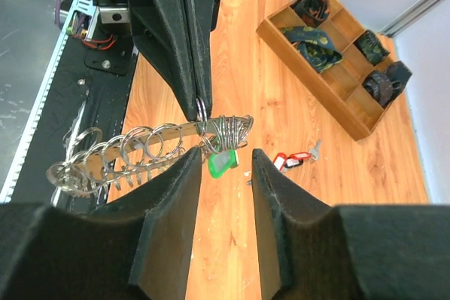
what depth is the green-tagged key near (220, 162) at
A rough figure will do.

0.18 meters

